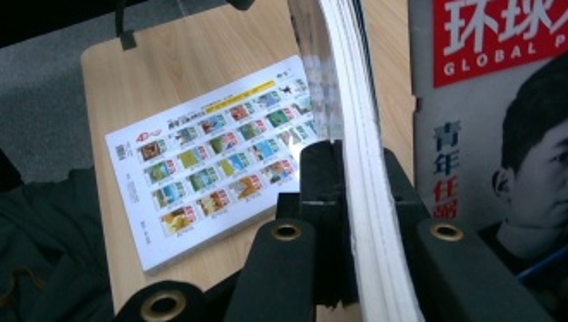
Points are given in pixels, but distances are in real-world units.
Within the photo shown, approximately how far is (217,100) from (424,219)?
415mm

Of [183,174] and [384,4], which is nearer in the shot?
[183,174]

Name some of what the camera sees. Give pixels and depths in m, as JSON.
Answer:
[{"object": "red-titled magazine", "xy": [541, 104], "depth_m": 0.210}]

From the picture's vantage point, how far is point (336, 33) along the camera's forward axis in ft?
0.274

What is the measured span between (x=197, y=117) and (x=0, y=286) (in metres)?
0.275

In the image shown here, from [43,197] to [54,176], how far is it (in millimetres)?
836

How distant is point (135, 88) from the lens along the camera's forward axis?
1.709 feet

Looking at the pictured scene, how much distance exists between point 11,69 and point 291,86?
5.283 ft

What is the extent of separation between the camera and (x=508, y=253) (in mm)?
271

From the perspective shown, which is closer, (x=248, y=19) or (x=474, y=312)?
(x=474, y=312)

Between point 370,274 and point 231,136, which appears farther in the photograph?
point 231,136

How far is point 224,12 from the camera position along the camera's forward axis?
0.603 meters

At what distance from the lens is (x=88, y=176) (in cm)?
51.8

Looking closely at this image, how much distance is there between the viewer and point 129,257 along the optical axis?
38.1 cm

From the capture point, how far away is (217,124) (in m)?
0.445

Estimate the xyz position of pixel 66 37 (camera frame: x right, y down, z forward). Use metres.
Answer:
(-0.949, -0.544, 1.675)

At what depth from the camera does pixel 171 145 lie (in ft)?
1.428

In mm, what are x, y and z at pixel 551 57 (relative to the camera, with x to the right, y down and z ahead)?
(149, -57, 194)
